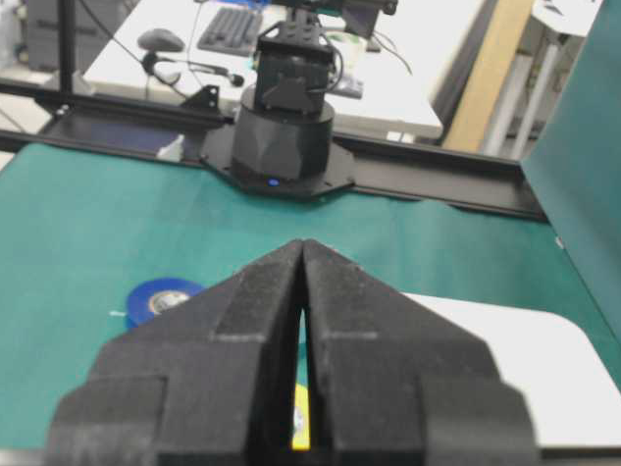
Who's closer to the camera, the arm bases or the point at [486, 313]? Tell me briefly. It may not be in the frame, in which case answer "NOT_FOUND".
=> The closer one is the point at [486, 313].
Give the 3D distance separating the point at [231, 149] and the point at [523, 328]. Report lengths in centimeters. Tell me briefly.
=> I'd say 42.1 cm.
